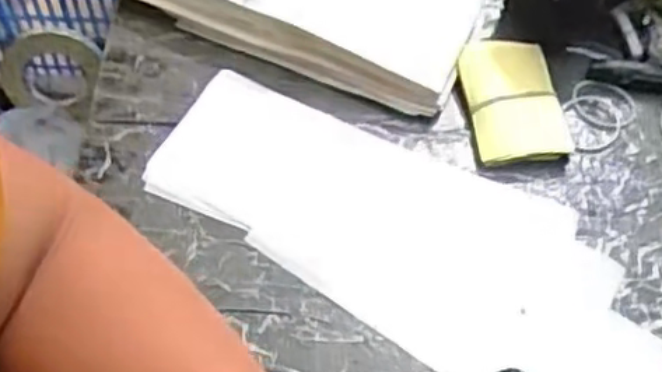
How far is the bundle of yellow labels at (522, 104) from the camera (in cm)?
57.3
